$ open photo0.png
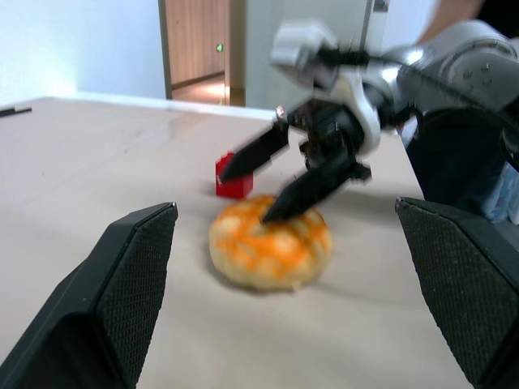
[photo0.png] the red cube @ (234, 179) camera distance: 0.29 m
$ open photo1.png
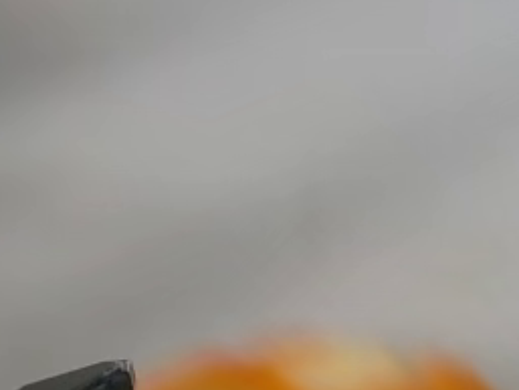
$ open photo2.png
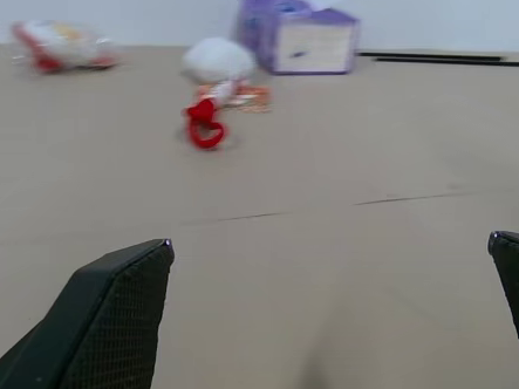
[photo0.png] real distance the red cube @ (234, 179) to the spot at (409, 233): 0.20 m
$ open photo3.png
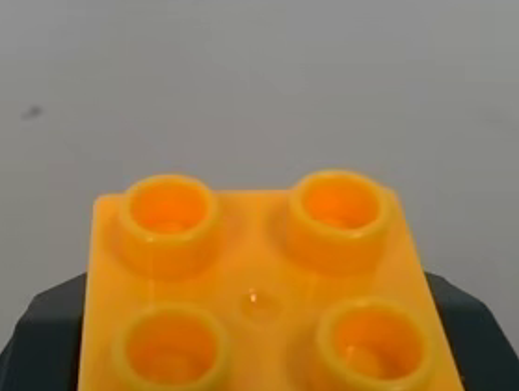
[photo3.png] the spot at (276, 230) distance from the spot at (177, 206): 0.01 m
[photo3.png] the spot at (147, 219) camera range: 0.07 m
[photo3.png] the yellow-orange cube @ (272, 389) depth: 0.06 m
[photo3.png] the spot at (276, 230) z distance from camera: 0.08 m
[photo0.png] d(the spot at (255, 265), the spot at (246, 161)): 0.10 m
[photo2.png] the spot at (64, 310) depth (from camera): 0.07 m
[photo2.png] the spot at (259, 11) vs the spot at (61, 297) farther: The spot at (259, 11)
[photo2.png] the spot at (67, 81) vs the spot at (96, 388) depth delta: 0.41 m
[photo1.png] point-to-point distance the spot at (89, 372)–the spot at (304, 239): 0.08 m
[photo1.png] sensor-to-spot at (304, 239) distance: 0.17 m
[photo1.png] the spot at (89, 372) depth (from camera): 0.09 m
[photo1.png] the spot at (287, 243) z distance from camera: 0.17 m
